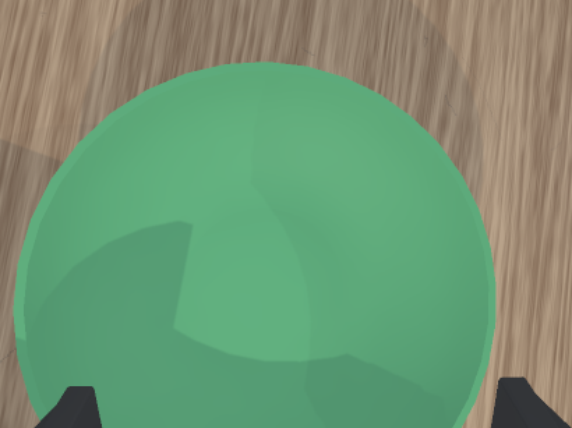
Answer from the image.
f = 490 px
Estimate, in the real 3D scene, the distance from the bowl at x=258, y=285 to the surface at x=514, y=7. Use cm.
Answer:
Around 18.0 cm, point to point.
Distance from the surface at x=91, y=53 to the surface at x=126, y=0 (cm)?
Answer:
approx 2.7 cm
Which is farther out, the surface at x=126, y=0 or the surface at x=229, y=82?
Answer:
It would be the surface at x=126, y=0.
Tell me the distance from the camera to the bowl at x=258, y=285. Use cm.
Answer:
Maybe 20.2 cm.
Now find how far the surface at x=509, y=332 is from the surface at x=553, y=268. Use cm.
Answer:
The distance is about 3.7 cm.
